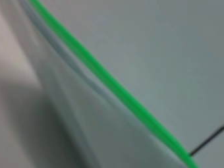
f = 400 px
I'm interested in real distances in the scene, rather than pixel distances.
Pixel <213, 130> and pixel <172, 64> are 8.9 centimetres apart.
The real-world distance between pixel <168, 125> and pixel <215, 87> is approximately 7.1 centimetres.
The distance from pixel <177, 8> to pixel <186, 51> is 5.2 centimetres.
